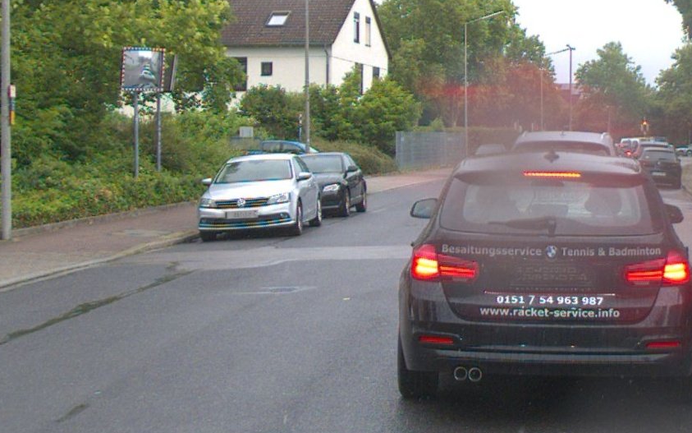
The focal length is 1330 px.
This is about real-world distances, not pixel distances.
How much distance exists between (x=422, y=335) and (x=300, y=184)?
17.1m

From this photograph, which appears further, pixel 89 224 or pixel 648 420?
pixel 89 224

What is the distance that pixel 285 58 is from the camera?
231 ft

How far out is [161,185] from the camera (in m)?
31.0

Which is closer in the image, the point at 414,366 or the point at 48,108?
the point at 414,366

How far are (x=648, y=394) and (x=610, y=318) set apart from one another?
0.45m

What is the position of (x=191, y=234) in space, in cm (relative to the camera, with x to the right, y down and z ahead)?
(-270, 30, 2411)

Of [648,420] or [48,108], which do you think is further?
[48,108]

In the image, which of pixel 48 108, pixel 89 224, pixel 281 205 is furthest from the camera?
pixel 48 108

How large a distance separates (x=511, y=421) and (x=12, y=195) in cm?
1634

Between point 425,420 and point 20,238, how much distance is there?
15.9 m

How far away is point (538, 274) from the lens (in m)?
7.01

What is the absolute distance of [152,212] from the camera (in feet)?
96.4

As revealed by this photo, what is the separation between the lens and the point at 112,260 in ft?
65.1

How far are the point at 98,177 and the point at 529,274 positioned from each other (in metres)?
20.8

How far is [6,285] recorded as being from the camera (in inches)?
644

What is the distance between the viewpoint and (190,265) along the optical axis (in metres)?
17.7

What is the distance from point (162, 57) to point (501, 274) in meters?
24.2

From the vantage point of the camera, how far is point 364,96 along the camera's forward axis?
7590cm

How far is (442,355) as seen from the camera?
23.1ft

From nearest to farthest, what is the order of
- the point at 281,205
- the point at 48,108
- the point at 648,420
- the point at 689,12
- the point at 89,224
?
the point at 648,420
the point at 281,205
the point at 89,224
the point at 48,108
the point at 689,12

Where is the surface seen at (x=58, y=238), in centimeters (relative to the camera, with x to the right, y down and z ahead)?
(-461, 32, 2236)

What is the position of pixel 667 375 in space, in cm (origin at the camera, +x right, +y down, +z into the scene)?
(169, 80, 690)
